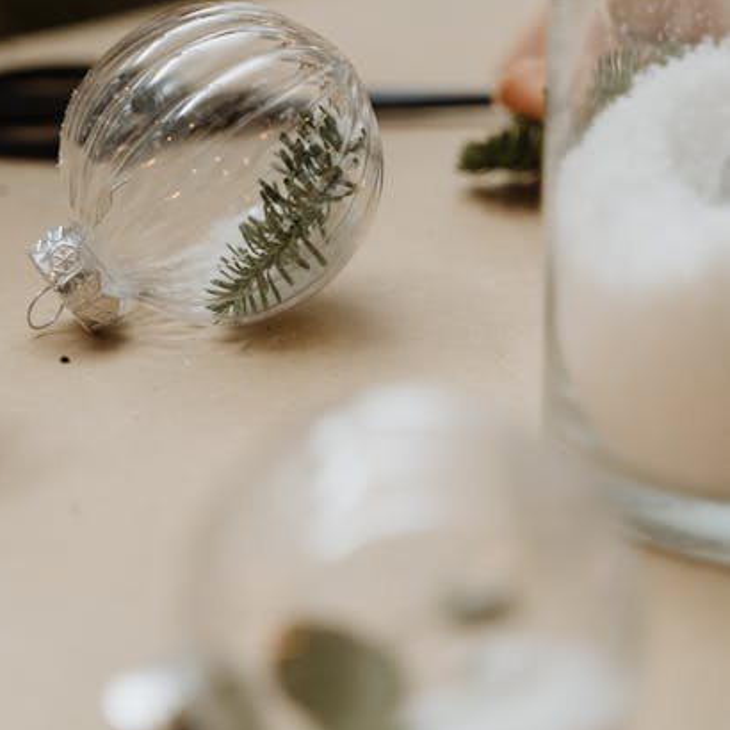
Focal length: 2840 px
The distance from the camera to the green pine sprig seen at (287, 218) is 660 mm.
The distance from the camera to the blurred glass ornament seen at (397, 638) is 477 mm.
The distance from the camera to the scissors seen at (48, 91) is 838 mm.
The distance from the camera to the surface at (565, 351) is 586 mm.
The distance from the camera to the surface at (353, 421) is 498 mm.
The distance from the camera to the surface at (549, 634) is 478 mm.
